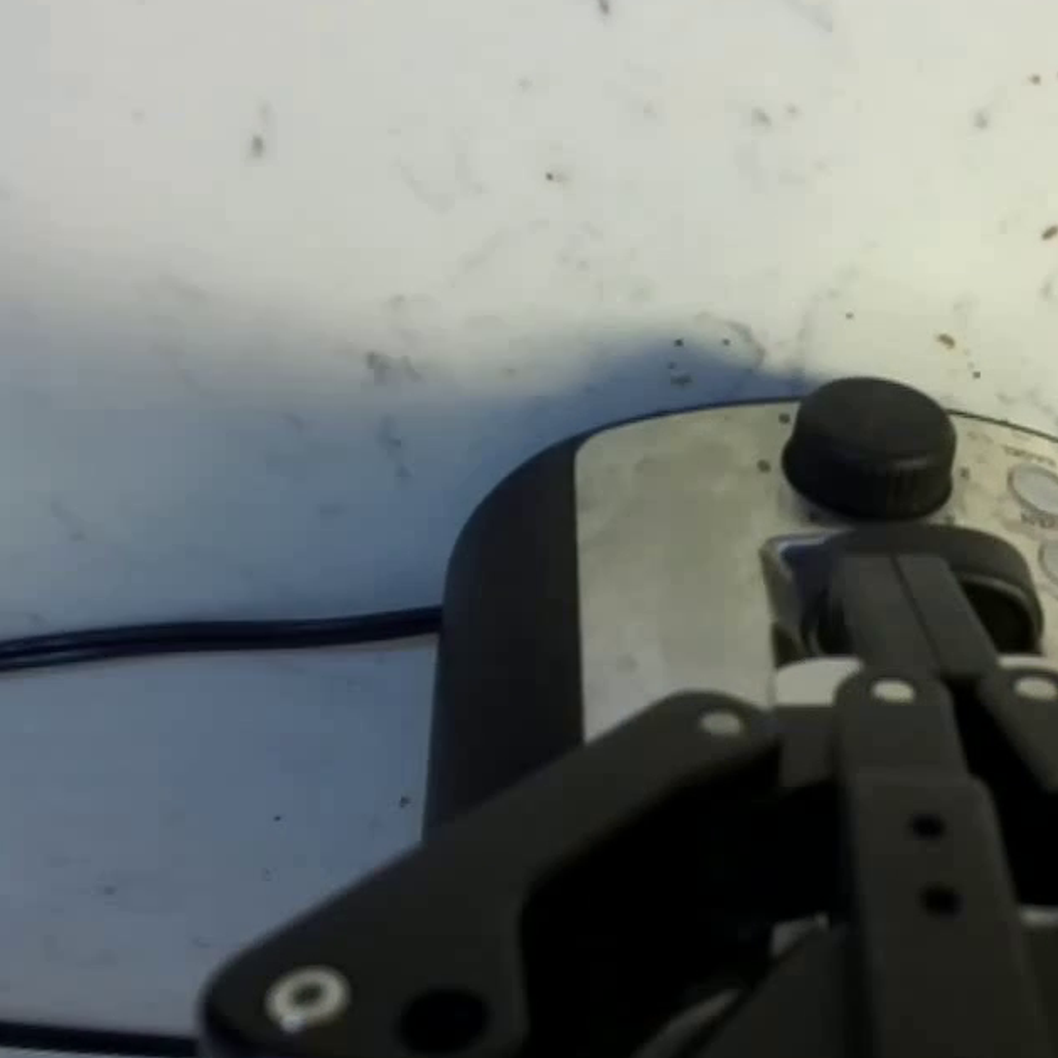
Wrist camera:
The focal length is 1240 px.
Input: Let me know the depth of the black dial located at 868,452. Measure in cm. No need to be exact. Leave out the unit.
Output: 19
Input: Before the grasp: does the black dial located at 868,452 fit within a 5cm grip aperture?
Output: yes
